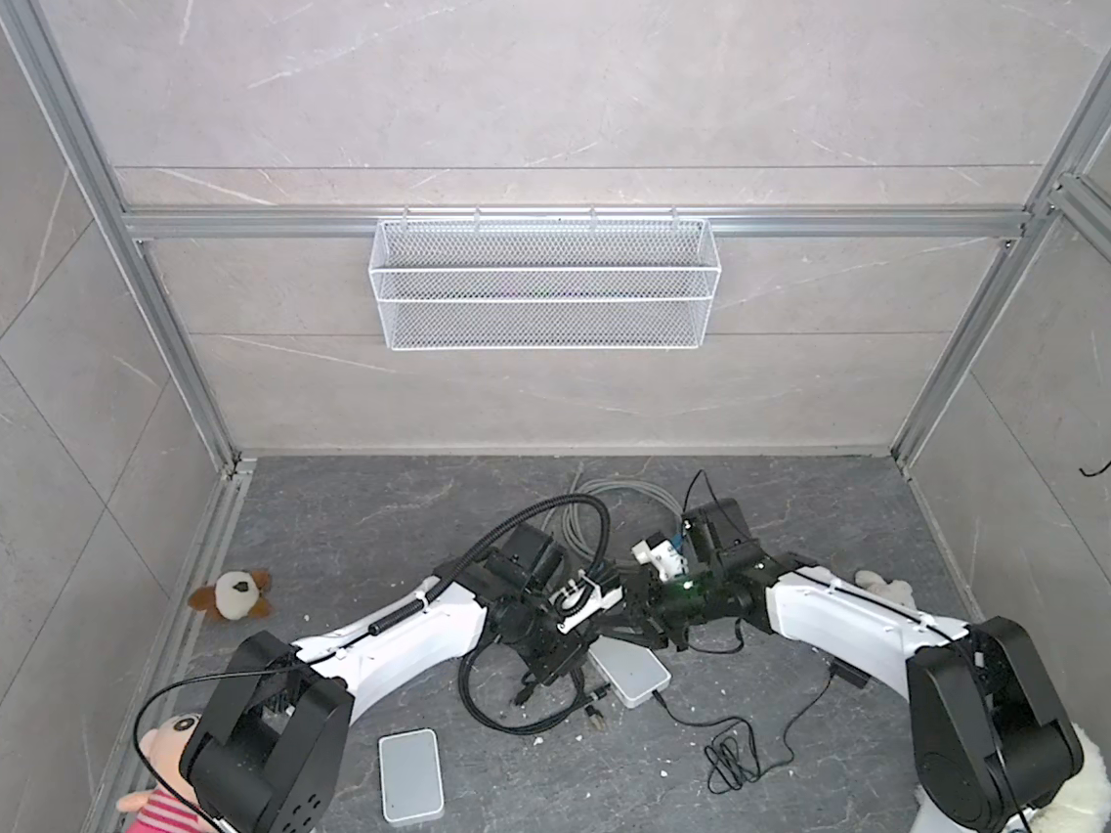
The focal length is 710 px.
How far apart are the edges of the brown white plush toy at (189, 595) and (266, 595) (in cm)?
10.2
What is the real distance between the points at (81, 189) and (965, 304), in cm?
121.7
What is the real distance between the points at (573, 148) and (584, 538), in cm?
54.4
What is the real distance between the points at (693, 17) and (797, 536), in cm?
71.7
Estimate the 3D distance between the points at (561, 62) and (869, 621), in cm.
68.5
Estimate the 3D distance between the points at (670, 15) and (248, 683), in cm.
79.2
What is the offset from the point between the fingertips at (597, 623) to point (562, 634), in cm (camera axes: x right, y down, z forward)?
-4.7, -0.2, -9.1
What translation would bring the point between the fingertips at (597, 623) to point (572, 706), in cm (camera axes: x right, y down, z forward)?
-2.9, 11.5, 4.3
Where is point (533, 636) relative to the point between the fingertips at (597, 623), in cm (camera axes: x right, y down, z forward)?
-8.0, -0.4, -12.4
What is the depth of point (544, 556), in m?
0.74
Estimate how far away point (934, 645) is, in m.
0.52
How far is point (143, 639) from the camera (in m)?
1.05
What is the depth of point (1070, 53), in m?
0.80
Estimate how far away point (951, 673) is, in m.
0.49
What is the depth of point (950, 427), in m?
1.19
